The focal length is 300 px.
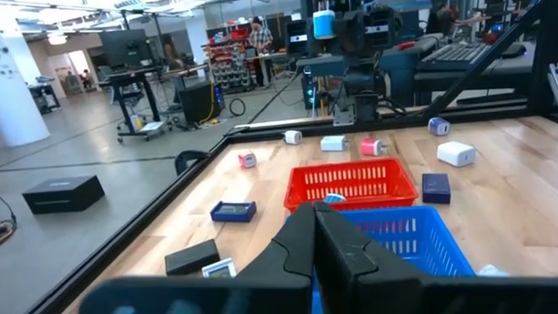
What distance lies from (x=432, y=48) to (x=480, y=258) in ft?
3.19

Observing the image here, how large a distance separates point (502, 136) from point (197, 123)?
4.03 m

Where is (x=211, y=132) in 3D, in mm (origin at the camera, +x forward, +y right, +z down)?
(3862, -876, -318)

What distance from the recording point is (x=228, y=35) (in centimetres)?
472.9

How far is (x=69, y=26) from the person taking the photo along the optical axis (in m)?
4.67

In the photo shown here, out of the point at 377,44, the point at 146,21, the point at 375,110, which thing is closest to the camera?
the point at 377,44

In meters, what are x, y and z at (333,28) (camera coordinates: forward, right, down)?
(0.447, 0.083, -0.195)

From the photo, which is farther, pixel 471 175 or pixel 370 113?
pixel 370 113

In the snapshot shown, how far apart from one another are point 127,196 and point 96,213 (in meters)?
0.28

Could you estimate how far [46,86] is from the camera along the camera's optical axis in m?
4.83

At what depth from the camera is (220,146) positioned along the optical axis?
75.6 cm

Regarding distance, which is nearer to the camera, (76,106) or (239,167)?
(239,167)

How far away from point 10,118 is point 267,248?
18.749 feet

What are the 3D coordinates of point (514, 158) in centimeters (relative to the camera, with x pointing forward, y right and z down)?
(47.5, 39.1, 0.3)

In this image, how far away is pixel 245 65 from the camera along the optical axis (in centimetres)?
491.5

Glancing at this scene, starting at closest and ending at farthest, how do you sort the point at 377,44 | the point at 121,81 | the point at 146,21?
the point at 377,44 < the point at 121,81 < the point at 146,21

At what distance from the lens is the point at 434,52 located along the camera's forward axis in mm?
1038

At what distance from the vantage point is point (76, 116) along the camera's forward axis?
522.1 centimetres

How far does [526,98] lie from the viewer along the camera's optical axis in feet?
2.22

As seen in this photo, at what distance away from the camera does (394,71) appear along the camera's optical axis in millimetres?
963

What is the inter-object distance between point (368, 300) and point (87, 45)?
6089 millimetres

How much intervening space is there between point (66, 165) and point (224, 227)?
4.01m

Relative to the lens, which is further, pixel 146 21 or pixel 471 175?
pixel 146 21
